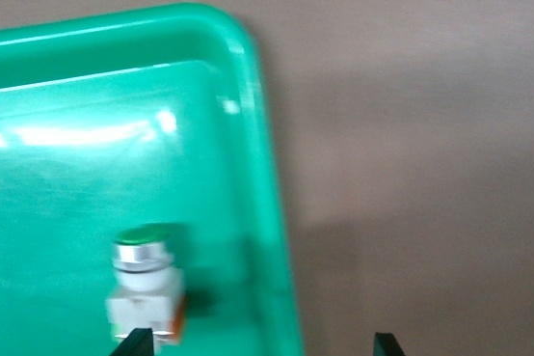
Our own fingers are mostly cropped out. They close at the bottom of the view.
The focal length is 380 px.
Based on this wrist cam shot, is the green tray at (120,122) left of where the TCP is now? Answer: Yep.
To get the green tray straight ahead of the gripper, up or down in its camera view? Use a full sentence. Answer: In my own camera frame, to point at the green tray I have to go up.
